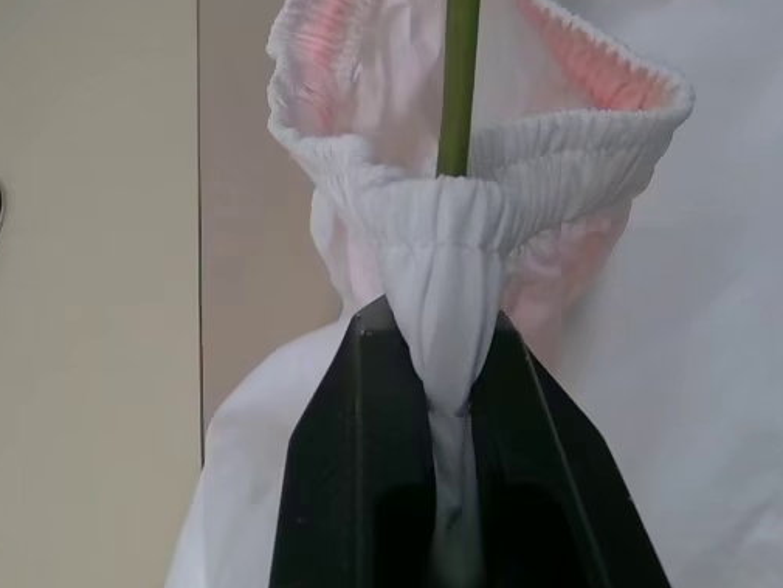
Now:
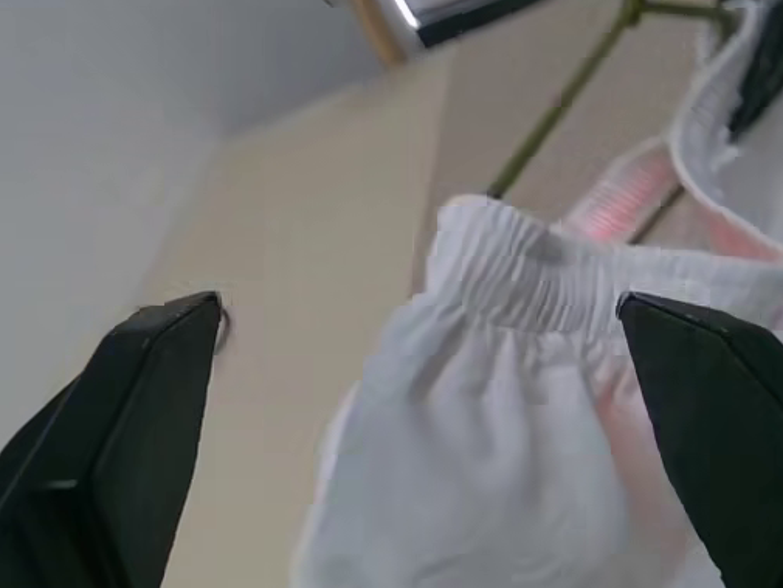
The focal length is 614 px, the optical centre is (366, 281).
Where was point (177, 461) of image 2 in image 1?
on the gripper
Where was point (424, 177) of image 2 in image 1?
out of view
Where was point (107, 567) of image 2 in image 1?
on the gripper
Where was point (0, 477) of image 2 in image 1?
on the gripper
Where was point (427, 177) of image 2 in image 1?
out of view
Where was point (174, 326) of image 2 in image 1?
on the gripper
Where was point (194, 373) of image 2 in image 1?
on the gripper
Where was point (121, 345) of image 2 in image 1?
on the gripper
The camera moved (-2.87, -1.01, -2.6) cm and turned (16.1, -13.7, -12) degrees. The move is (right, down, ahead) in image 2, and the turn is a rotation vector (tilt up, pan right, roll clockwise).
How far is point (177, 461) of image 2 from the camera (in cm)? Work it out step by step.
In image 1: it moves with the camera, so can't triangulate
Depth ≈ 8.1 cm
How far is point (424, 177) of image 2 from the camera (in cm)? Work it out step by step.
In image 1: out of view, so can't triangulate
Depth ≈ 55.3 cm
